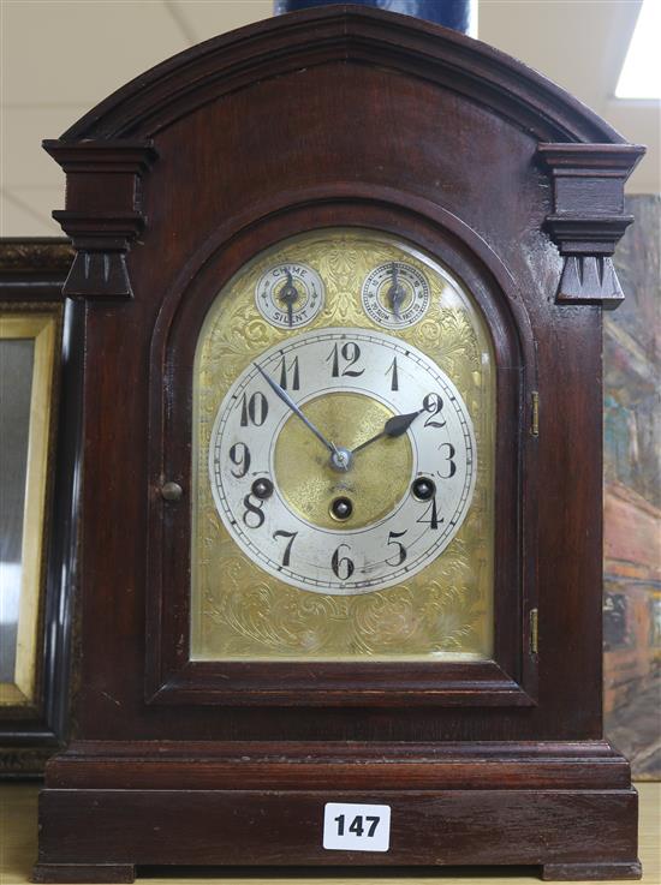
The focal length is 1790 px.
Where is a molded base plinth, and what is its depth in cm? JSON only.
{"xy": [299, 785], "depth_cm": 87.3}
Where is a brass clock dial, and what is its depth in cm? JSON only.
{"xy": [343, 459], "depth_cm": 90.4}
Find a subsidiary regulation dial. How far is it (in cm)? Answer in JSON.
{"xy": [395, 294], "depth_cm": 91.9}
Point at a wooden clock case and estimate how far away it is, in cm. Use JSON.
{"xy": [137, 348], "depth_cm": 90.8}
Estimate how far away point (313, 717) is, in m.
0.89
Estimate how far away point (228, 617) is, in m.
0.90
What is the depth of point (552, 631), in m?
0.89
